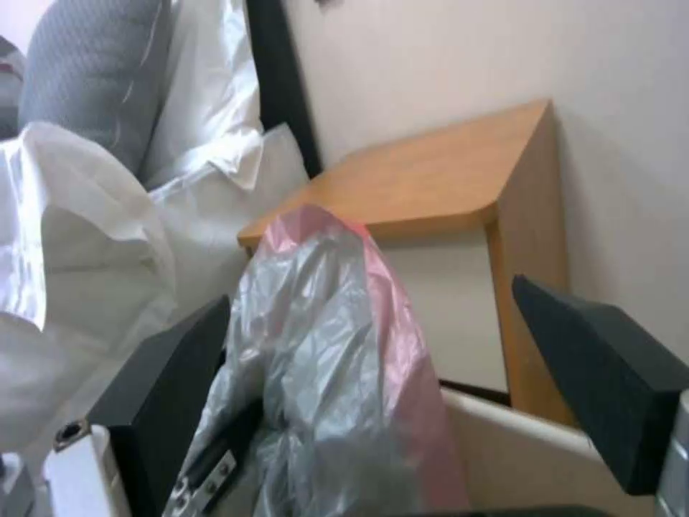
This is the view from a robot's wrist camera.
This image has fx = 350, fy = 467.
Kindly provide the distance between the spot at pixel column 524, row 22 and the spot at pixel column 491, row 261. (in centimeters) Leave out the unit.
35.4
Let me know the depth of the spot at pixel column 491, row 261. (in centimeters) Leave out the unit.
32.7
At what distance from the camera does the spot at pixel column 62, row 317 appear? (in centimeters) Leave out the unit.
38.3
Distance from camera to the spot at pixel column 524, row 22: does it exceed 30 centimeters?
Yes.
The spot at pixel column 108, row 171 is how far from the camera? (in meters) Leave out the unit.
0.389
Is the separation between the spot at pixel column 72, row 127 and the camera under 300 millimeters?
No.
